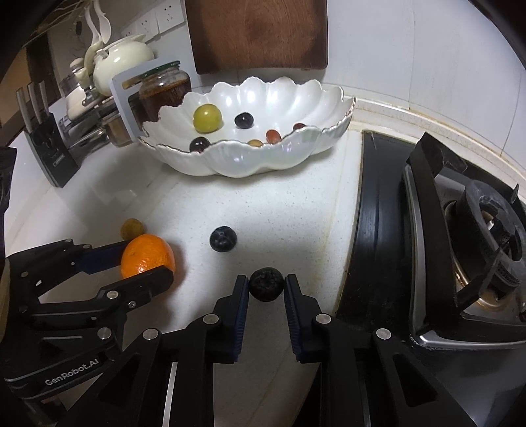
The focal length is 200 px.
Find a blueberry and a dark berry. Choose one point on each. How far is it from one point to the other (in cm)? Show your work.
Blueberry: pixel (224, 239), depth: about 15.8 cm
Dark berry: pixel (266, 284), depth: about 11.9 cm
Difference in the image plane: about 4.2 cm
Depth difference = 15.8 - 11.9 = 3.9 cm
Total distance = sqrt(difference in the image plane^2 + depth difference^2) = sqrt(4.2^2 + 3.9^2) = 5.7 cm
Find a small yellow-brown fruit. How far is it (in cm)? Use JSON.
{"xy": [131, 228], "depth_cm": 16.7}
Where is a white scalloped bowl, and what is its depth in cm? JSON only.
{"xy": [263, 161], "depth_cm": 16.9}
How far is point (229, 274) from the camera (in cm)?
15.2
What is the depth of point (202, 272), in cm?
15.5
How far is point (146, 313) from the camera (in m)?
0.13
